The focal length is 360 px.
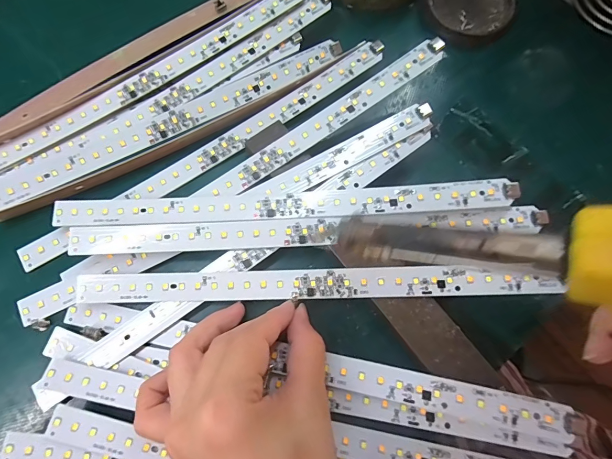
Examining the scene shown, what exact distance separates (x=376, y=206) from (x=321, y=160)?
1.83 inches

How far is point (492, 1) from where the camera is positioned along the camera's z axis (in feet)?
0.98

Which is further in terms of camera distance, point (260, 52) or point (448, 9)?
point (448, 9)

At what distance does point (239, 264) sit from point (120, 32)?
0.21m

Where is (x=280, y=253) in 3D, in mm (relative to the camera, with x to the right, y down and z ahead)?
(-16, 15, 226)

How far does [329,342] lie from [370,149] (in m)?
0.12

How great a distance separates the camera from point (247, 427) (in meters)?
0.14

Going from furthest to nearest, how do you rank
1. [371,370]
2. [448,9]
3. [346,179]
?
[448,9] → [346,179] → [371,370]

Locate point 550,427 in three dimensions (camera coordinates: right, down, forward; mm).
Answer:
(120, 97, 189)

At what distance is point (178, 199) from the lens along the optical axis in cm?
23.3

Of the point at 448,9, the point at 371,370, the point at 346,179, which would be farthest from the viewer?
the point at 448,9

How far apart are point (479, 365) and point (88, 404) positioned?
219 mm

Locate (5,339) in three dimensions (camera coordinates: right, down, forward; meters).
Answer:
(-0.185, 0.068, 0.211)

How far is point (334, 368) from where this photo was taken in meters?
0.21

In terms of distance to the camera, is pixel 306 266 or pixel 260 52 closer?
pixel 306 266

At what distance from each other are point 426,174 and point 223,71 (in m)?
0.16

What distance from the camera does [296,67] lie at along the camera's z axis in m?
0.27

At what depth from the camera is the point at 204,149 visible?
0.25m

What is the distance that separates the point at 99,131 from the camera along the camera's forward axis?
0.25 meters

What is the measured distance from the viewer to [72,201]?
0.750 feet

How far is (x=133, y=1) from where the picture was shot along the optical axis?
0.29 meters

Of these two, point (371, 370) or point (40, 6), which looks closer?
point (371, 370)

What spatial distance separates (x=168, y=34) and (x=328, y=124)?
149mm
